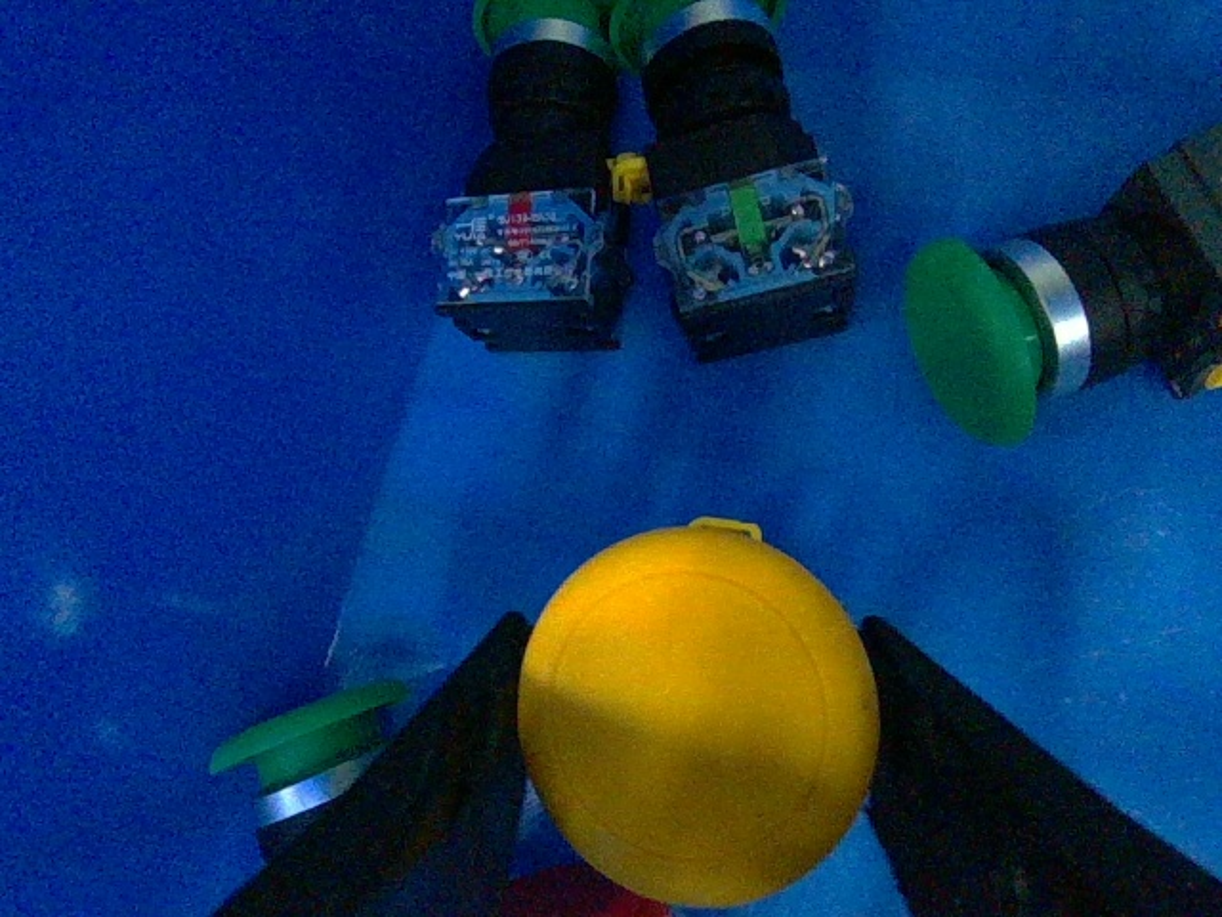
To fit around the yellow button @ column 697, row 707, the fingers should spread 1.5 in.
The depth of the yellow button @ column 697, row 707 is 3.1 in.
